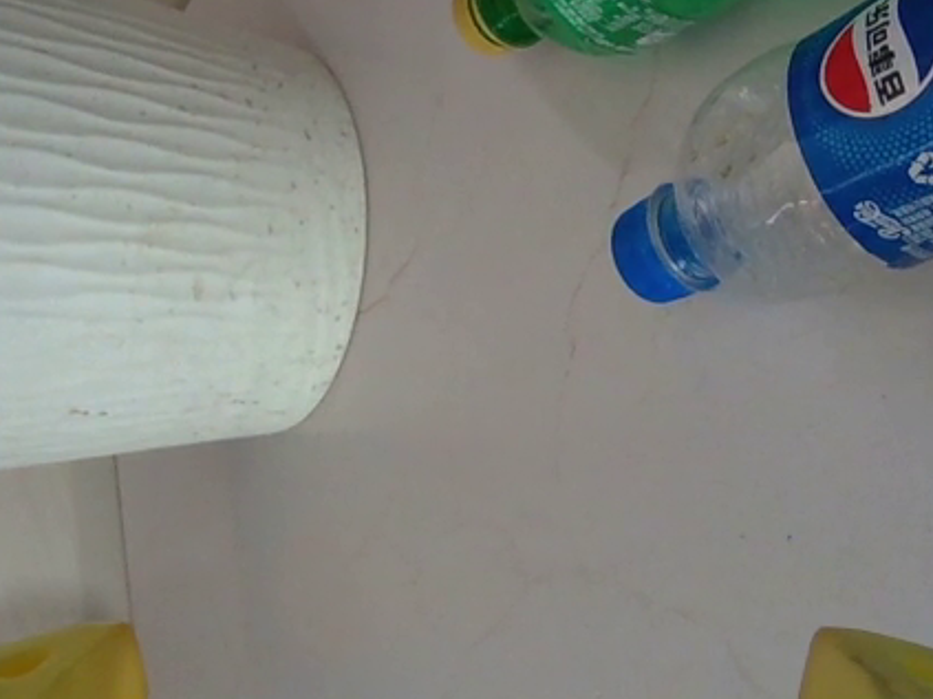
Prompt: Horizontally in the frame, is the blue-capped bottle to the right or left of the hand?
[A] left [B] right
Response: [B] right

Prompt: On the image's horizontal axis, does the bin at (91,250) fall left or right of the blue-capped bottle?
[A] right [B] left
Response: [B] left

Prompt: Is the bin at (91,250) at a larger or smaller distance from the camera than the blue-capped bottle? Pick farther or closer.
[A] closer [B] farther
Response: [B] farther

